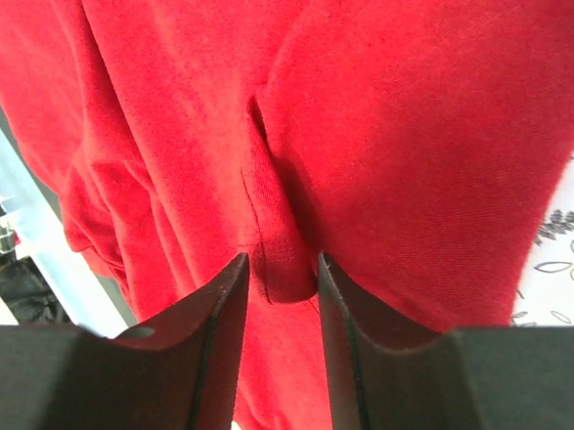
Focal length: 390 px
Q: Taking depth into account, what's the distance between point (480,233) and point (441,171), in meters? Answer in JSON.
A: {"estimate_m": 0.022}
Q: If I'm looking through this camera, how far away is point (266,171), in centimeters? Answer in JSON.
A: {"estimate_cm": 14.5}
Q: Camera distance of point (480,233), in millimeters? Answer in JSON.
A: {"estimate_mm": 113}
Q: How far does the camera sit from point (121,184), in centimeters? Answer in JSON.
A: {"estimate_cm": 21.5}
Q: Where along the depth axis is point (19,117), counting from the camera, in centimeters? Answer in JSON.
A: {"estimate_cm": 31.2}
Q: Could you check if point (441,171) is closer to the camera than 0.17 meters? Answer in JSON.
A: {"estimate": true}
